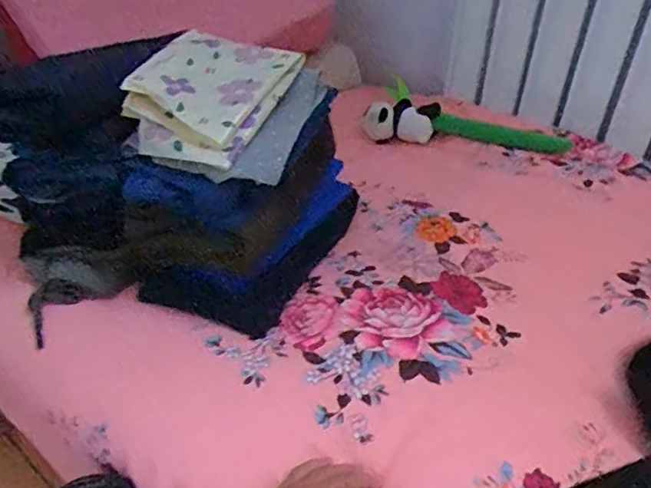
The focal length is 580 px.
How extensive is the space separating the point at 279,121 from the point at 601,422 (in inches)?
18.55

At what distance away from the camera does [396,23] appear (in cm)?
101.6

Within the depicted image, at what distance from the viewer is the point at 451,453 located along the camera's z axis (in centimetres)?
56.3

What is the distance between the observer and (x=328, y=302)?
708mm

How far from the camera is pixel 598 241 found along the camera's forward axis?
2.728 feet

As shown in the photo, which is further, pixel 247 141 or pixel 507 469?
pixel 247 141

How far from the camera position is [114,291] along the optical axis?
72.9cm

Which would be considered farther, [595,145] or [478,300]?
[595,145]

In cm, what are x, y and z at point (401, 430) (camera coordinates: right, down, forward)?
(7.6, 18.8, 58.6)

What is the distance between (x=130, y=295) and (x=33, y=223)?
0.185 m

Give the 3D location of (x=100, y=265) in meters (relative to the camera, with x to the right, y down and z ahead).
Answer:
(-0.282, 0.027, 0.733)

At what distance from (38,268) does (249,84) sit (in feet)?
1.169

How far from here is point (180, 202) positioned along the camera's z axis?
68.8cm

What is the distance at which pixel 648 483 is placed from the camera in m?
0.506

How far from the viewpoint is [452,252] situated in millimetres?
810

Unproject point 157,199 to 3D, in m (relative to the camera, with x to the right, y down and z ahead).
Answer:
(-0.200, -0.053, 0.696)

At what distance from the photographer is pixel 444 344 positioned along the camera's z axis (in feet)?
2.188

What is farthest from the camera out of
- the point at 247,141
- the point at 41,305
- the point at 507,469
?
the point at 41,305

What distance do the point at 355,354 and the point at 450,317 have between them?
0.134 meters

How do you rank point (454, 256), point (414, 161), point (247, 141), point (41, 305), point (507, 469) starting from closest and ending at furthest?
point (507, 469), point (247, 141), point (41, 305), point (454, 256), point (414, 161)

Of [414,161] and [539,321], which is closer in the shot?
[539,321]

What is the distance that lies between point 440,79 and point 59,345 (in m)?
0.828

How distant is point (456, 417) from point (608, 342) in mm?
230
